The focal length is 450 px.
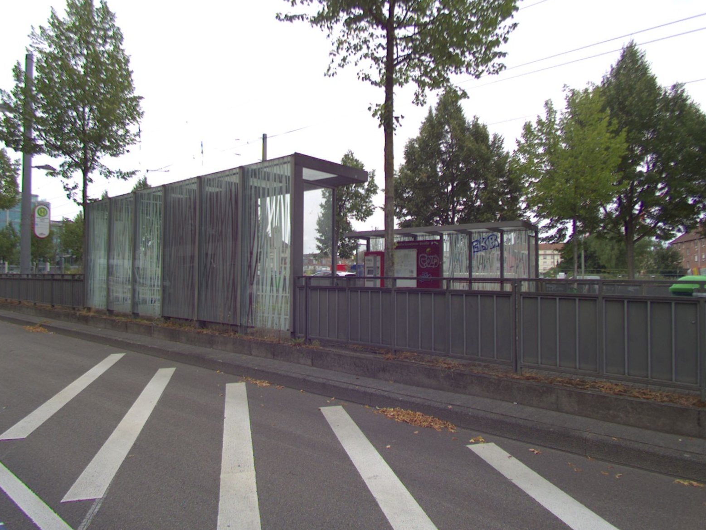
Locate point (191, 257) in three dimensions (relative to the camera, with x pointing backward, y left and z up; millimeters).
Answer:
(-8259, 3027, 146)

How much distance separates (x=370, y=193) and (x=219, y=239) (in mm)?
13482

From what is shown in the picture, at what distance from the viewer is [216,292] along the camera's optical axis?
7775 mm

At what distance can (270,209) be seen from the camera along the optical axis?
269 inches

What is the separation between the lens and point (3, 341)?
8932 millimetres

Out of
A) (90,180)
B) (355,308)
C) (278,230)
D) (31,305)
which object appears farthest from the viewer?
(31,305)

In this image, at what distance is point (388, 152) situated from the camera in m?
6.00

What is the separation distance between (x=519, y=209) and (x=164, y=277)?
23115mm

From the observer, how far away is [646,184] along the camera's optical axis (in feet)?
73.6

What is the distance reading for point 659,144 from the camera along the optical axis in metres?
22.9

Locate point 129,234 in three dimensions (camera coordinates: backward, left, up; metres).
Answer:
(-9.43, 4.85, 0.63)

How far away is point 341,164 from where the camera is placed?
24.2 ft

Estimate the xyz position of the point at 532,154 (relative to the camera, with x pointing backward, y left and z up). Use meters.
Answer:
(-15.48, -5.88, 3.57)

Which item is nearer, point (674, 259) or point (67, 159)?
point (67, 159)

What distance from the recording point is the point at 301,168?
259 inches

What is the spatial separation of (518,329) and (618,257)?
273 ft

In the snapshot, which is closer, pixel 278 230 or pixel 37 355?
pixel 278 230

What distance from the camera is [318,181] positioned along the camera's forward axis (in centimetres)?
843

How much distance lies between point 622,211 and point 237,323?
80.3ft

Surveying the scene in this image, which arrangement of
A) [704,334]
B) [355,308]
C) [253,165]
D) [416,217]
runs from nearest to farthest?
[704,334], [355,308], [253,165], [416,217]

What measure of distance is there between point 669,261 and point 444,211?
239ft

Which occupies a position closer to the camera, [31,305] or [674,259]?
[31,305]

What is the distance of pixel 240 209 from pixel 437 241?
12376 mm
